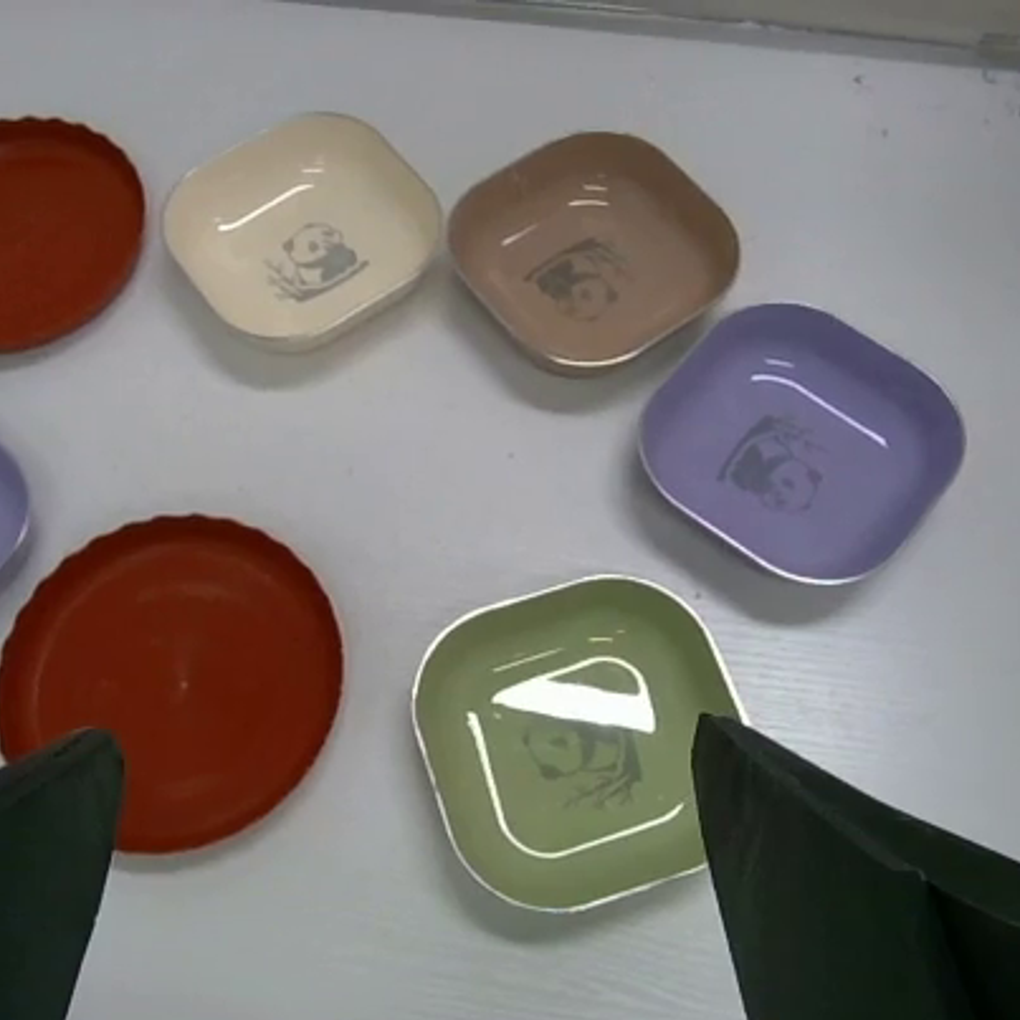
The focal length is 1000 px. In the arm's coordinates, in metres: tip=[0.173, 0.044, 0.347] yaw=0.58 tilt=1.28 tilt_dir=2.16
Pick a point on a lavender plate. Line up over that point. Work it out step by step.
Lavender plate: at (798, 436)
Spot straight below the gripper: (469, 944)
Gap right in the image ≈ 0.183 m
Gap up in the image ≈ 0.254 m
Image right, in the arm's axes = (cos(yaw), sin(yaw)) = (cos(0.58), sin(0.58)) = (0.836, 0.548)
Image up, in the arm's axes = (-sin(yaw), cos(yaw)) = (-0.548, 0.836)
Move = gap right * image right + gap up * image up = 0.183 * (0.836, 0.548) + 0.254 * (-0.548, 0.836) = (0.014, 0.313) m
Goal = tip + move = (0.173, 0.044) + (0.014, 0.313) = (0.187, 0.357) m
Distance to move = sqrt(0.014^2 + 0.313^2) = 0.313 m
Lined up before the move (within 0.02 m)? 0.313 >= 0.02, so no
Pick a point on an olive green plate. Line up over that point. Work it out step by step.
Olive green plate: at (563, 697)
Spot straight below the gripper: (469, 944)
Gap right in the image ≈ 0.049 m
Gap up in the image ≈ 0.115 m
Image right, in the arm's axes = (cos(yaw), sin(yaw)) = (cos(0.58), sin(0.58)) = (0.836, 0.548)
Image up, in the arm's axes = (-sin(yaw), cos(yaw)) = (-0.548, 0.836)
Move = gap right * image right + gap up * image up = 0.049 * (0.836, 0.548) + 0.115 * (-0.548, 0.836) = (-0.022, 0.123) m
Goal = tip + move = (0.173, 0.044) + (-0.022, 0.123) = (0.151, 0.167) m
Distance to move = sqrt((-0.022)^2 + 0.123^2) = 0.125 m
Lined up before the move (within 0.02 m)? 0.125 >= 0.02, so no
